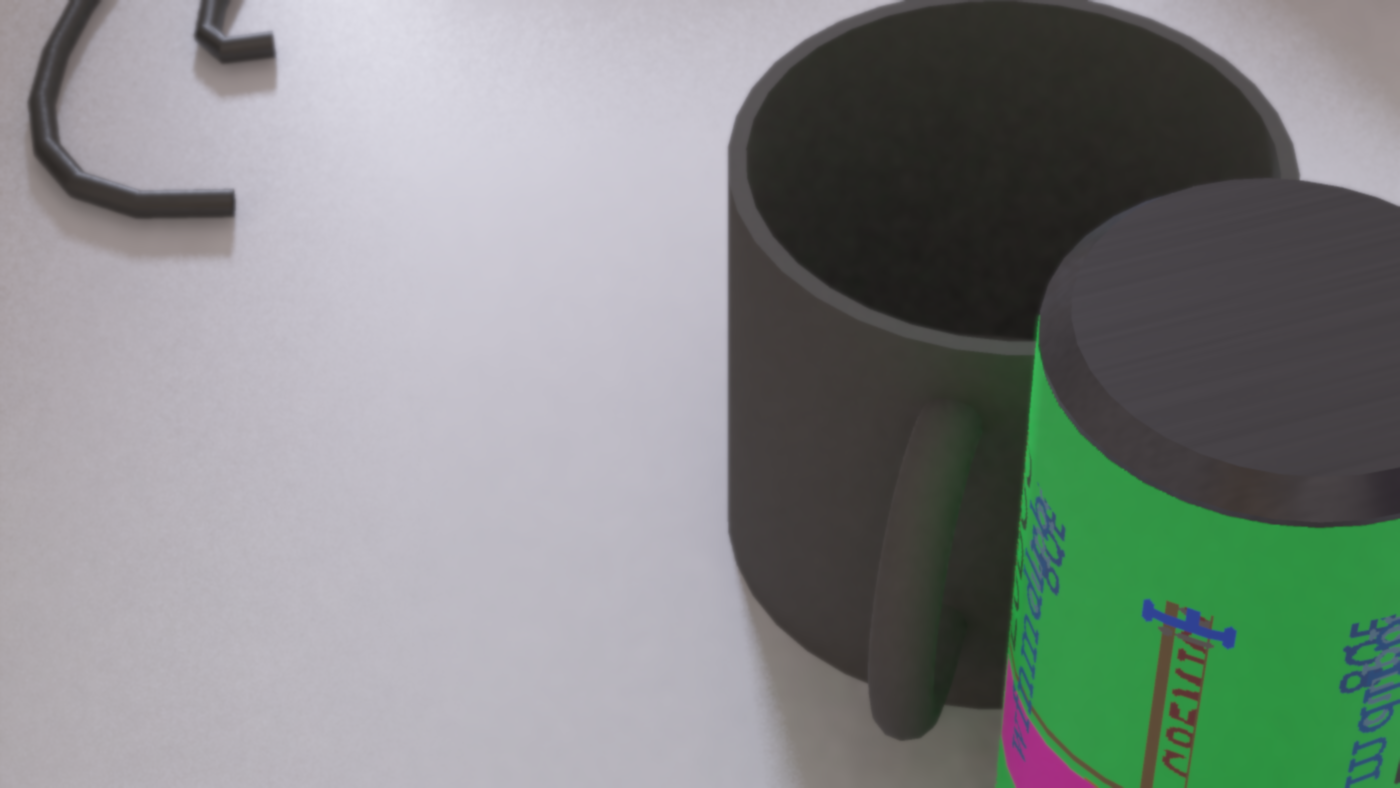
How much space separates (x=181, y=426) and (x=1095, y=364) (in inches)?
8.75

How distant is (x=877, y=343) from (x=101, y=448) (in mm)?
166

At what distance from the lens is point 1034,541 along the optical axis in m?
0.434

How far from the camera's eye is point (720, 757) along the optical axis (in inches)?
20.47

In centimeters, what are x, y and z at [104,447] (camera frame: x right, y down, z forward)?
(-10.8, 1.0, 57.3)

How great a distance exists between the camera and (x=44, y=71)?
64.4 cm

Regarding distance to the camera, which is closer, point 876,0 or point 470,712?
point 470,712

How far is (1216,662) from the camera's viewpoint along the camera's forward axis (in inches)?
16.33

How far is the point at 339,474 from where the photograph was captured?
1.863ft

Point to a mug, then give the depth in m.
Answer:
(951, 234), 0.570 m

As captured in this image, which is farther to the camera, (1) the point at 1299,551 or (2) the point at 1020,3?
(2) the point at 1020,3

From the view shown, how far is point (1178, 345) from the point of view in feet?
1.351

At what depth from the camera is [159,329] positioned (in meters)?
0.596

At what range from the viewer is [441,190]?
62.5 cm

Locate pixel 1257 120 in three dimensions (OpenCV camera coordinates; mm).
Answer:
(90, -44, 514)

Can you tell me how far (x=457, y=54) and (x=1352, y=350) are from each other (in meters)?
0.288
